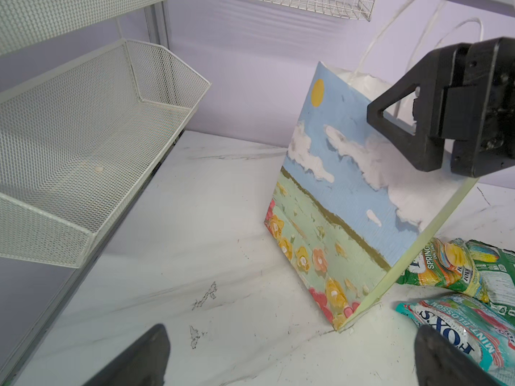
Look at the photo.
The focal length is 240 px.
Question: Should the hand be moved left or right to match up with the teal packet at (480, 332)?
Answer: right

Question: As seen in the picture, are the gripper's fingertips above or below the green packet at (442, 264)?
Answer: below

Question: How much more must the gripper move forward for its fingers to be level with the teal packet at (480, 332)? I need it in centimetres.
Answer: 15.5

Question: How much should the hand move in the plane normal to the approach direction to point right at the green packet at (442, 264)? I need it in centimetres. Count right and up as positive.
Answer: 26.9, -20.3

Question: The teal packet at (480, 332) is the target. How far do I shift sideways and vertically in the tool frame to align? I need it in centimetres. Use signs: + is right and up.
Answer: 25.4, -20.9

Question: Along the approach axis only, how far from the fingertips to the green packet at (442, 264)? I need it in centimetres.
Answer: 27.6

